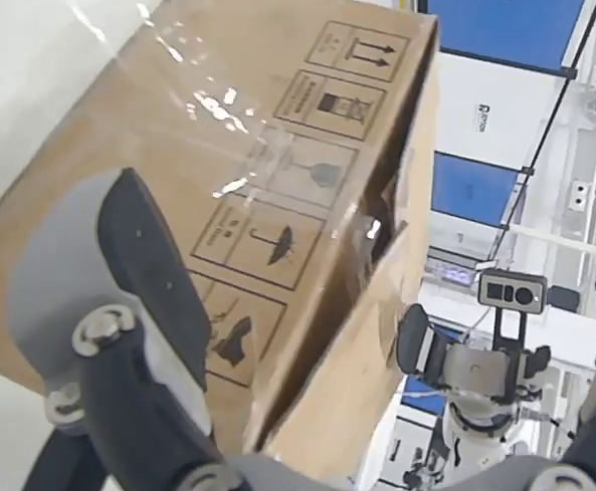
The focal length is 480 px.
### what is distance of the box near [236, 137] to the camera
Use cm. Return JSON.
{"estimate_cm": 23.3}

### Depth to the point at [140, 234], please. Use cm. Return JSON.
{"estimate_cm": 10.8}

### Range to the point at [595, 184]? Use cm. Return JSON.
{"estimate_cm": 583.7}

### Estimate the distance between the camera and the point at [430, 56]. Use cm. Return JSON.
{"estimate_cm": 25.0}

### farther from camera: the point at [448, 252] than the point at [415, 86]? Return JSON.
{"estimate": true}

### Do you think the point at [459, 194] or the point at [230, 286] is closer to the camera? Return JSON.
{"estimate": "point at [230, 286]"}

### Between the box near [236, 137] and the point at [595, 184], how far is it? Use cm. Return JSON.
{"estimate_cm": 692.3}

